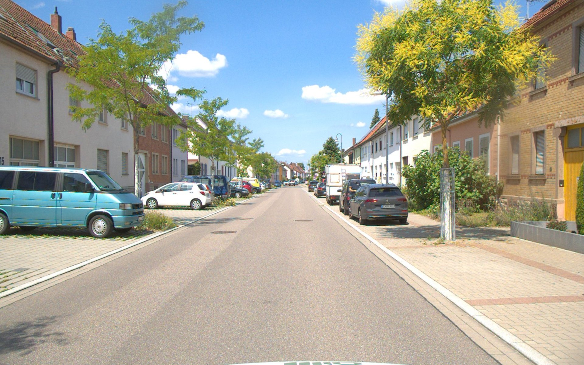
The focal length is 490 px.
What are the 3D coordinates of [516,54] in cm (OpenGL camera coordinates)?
(471, 255, -1053)

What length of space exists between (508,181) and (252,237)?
12.1m

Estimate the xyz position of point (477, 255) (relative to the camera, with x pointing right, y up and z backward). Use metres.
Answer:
(3.84, -1.54, -10.42)

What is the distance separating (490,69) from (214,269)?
7.08 m

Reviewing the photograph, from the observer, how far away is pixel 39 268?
28.8 ft

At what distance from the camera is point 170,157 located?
158 feet

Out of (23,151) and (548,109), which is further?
(23,151)

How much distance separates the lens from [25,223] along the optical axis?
13.6 meters

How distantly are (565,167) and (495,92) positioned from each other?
17.8ft

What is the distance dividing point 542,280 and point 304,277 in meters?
3.71

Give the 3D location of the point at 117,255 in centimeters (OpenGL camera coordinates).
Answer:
(-387, -157, -1063)

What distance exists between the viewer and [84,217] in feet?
44.7

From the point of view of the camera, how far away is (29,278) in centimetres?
791

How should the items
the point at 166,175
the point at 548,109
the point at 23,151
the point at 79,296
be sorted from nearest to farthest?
the point at 79,296 → the point at 548,109 → the point at 23,151 → the point at 166,175

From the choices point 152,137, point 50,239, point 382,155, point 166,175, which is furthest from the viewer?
point 382,155

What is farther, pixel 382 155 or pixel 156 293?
pixel 382 155

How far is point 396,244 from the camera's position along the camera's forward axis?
41.4 ft

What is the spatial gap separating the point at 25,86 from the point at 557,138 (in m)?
21.8

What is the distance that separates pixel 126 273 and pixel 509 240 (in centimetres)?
965

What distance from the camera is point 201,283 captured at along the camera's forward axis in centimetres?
748

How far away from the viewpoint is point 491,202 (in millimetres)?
22196

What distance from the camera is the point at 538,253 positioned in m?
10.5

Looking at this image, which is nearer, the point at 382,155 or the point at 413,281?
the point at 413,281
